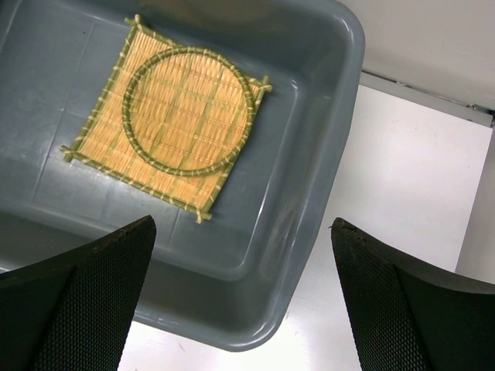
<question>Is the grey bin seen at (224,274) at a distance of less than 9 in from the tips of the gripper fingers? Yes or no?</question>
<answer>no</answer>
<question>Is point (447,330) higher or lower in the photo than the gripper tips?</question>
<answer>lower</answer>
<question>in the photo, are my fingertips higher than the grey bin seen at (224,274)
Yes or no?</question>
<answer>yes</answer>
